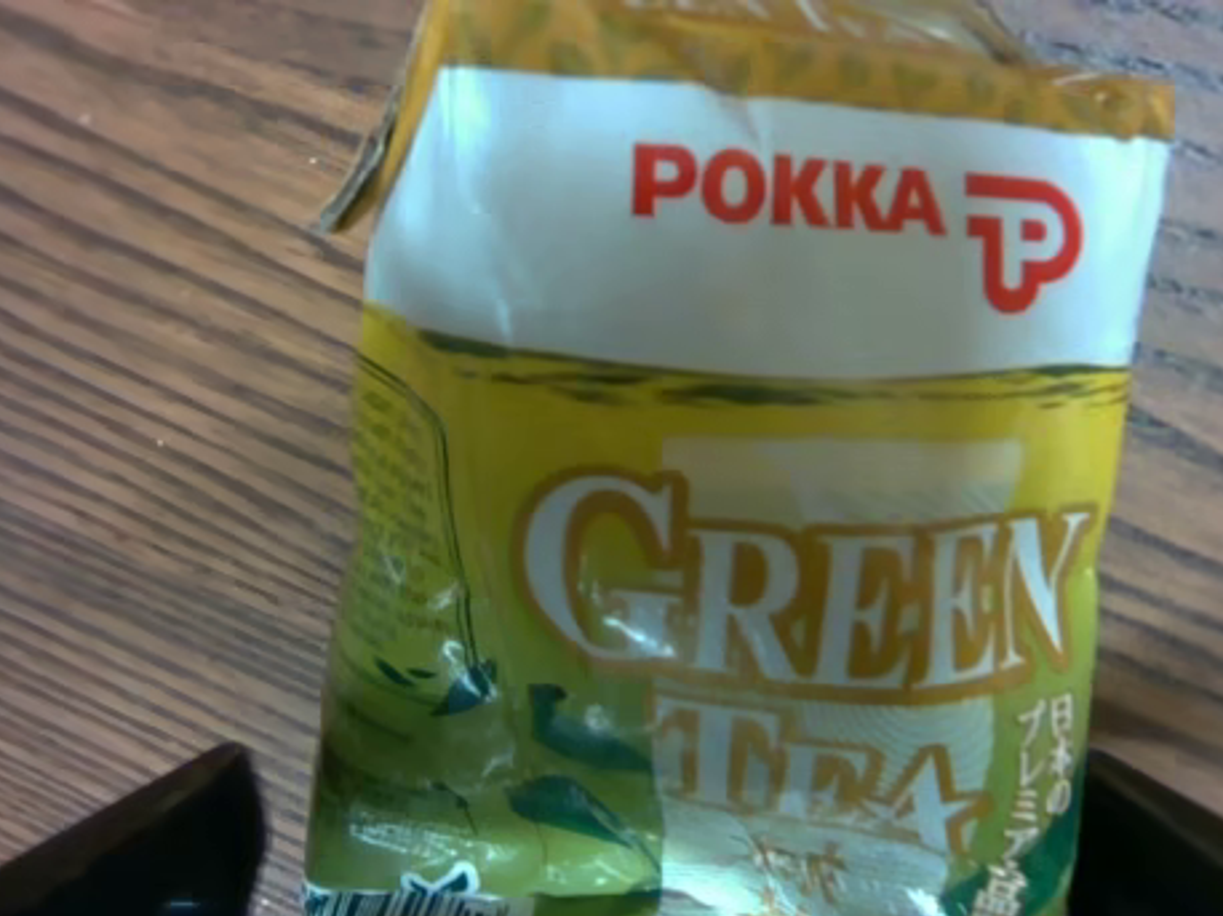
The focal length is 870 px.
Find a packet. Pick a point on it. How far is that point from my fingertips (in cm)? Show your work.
Where the fingertips would meet: at (652, 795), depth ~ 9.5 cm
Packet: at (765, 236), depth ~ 6.0 cm
Ahead = object depth - fingertip depth = 6.0 - 9.5 = -3.5 cm
Right of the fingertips ~ 0.8 cm
Down from the fingertips ~ -5.1 cm
Distance = sqrt(ahead**2 + right**2 + down**2) = sqrt((-3.5)**2 + 0.8**2 + (-5.1)**2) = 6.2 cm
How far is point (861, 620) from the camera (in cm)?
6.5
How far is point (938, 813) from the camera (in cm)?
6.9
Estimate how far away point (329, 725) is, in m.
0.08
